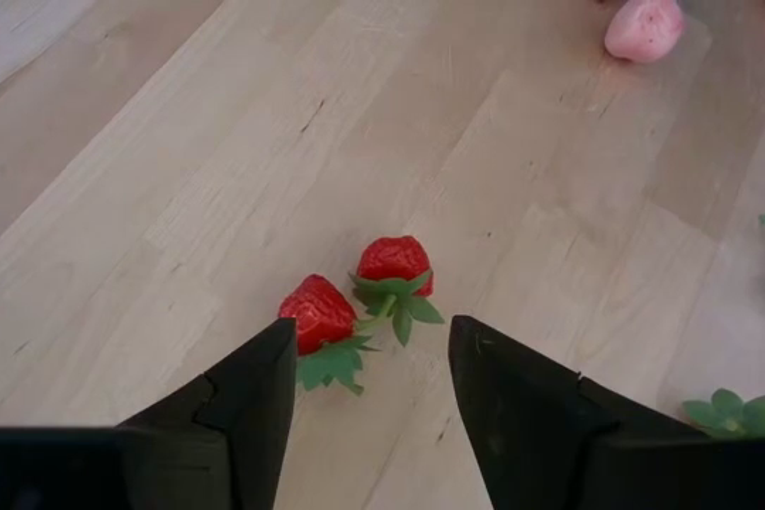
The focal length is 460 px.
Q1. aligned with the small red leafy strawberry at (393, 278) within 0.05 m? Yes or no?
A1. Yes

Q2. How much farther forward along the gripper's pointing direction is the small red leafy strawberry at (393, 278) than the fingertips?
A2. Around 7.0 cm

